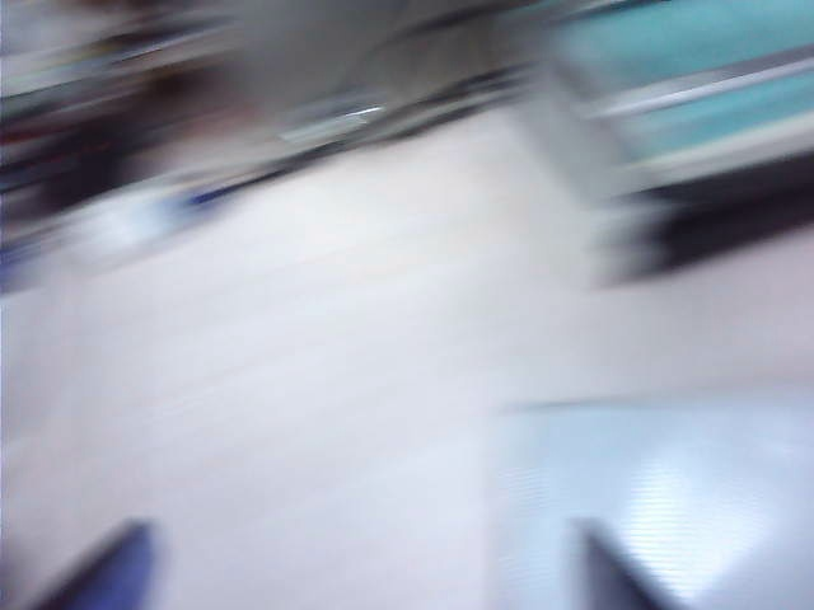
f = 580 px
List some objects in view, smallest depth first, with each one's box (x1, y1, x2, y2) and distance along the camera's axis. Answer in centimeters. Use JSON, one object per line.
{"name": "black plastic object", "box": [638, 152, 814, 273], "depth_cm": 37.8}
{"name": "white and blue object", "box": [59, 178, 221, 268], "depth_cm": 42.2}
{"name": "black plastic object", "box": [43, 117, 135, 210], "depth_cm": 44.3}
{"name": "black cable", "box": [195, 65, 528, 205], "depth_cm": 48.7}

